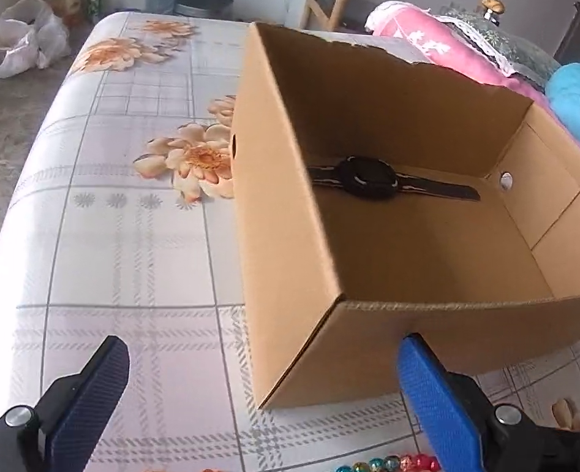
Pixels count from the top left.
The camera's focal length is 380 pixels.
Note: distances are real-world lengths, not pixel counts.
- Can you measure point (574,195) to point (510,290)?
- 11 centimetres or so.
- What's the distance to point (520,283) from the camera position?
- It's roughly 29 centimetres from the lens.
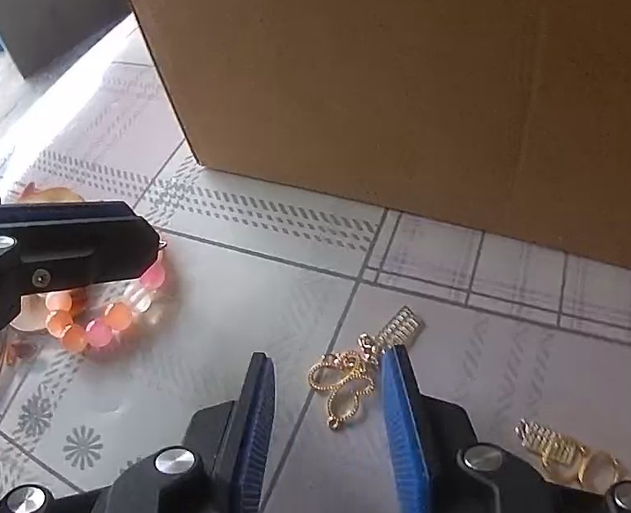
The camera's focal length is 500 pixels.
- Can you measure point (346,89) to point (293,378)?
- 8 centimetres or so.
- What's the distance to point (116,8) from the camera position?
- It's roughly 137 centimetres from the lens.
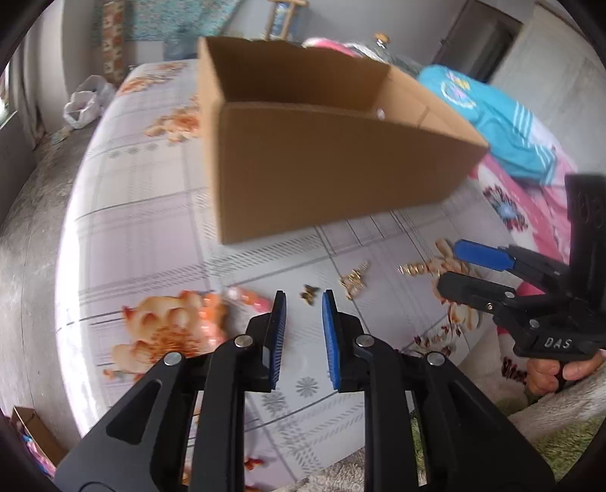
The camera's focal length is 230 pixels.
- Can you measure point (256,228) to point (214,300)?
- 6 centimetres or so.
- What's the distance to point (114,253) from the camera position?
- It's roughly 14 centimetres from the lens.
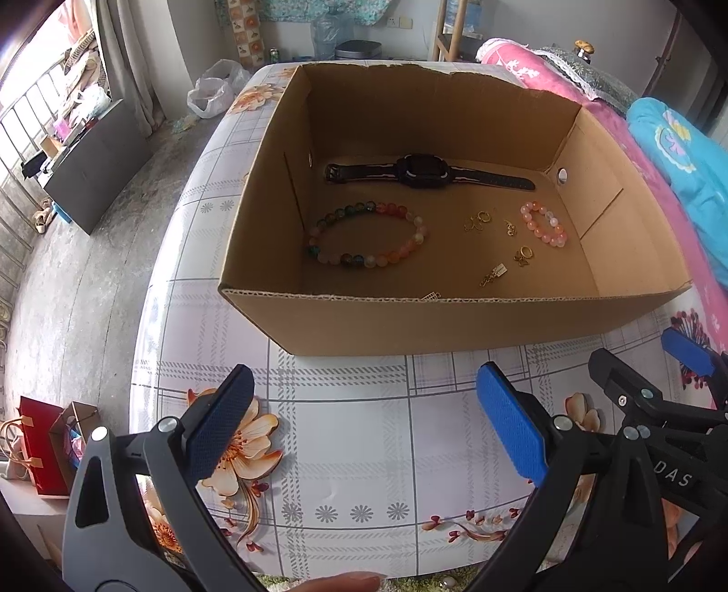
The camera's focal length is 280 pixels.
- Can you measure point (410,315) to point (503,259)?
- 17 centimetres or so.
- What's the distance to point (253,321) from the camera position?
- It's roughly 12 centimetres from the lens.
